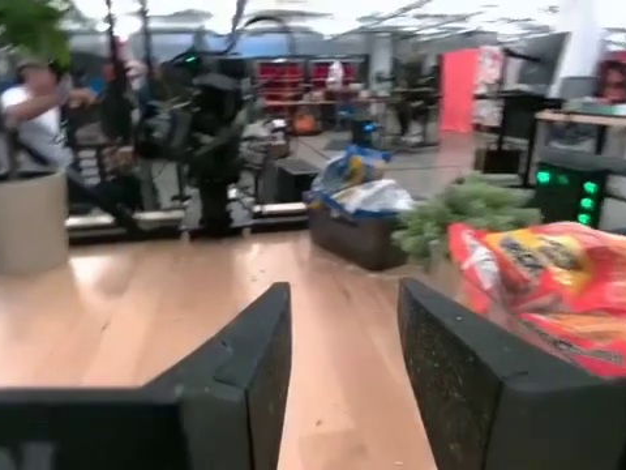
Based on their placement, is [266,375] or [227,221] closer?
[266,375]

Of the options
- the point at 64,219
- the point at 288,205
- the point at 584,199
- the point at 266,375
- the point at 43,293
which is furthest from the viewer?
the point at 584,199

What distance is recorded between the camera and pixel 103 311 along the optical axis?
1.610ft

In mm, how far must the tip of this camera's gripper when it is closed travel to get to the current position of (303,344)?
330

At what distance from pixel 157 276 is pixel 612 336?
516mm

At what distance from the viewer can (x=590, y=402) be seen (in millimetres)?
46

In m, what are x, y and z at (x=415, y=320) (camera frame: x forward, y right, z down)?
(0.093, 0.022, 0.019)

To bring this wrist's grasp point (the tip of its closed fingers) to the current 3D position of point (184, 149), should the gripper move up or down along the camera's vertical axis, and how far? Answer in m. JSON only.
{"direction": "up", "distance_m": 0.135}

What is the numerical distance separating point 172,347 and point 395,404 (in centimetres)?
22.3

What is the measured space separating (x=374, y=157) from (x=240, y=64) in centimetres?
24.5

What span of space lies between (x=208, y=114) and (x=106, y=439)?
603mm

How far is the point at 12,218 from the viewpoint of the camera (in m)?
0.573

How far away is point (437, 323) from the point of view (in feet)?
0.269

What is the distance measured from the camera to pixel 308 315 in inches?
18.92

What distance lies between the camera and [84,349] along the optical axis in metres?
0.418

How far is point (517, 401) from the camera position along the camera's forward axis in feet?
0.190

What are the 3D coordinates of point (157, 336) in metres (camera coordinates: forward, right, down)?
(0.441, -0.165, 0.107)

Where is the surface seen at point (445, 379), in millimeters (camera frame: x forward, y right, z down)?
(78, 24, 26)

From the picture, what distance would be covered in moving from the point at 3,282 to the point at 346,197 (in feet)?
1.629

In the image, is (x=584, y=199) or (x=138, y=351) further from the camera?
(x=584, y=199)

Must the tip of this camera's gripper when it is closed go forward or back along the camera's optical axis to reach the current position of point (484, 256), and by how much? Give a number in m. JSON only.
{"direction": "forward", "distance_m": 0.248}

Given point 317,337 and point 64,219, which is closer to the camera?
point 317,337

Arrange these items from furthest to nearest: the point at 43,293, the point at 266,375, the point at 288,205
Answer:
the point at 288,205
the point at 43,293
the point at 266,375

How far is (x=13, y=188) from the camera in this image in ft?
1.842

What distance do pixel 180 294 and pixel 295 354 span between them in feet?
0.646

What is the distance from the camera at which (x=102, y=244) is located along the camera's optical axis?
702mm

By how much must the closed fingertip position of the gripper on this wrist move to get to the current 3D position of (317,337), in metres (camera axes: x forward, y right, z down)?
(0.327, -0.002, 0.087)
